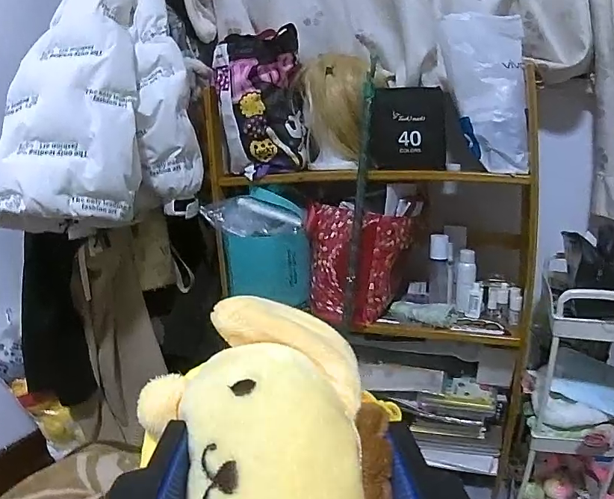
- What's the depth of the wooden shelf at pixel (438, 176) in this frame? Give it in cm. Round it.
- 86 centimetres
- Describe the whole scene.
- A cluttered room has a wooden shelf holding bags, a blond wig, a black box, bottles and stacks of papers or books. A white puffer jacket and other clothes hang on the left, and a white cart stands on the right. In the foreground, a pale yellow plush toy sits close to the camera.
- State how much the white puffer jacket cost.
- The photo can't tell me what the jacket cost.
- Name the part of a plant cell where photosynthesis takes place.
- The chloroplast
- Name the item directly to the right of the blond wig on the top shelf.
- A black box marked 40
- Tell me the distance from the viewpoint to pixel (417, 289). Give it in cm. Round it.
- 108 centimetres
- For this image, determine the depth of the white puffer jacket at pixel (87, 116). Give it in cm. Round it.
- 76 centimetres
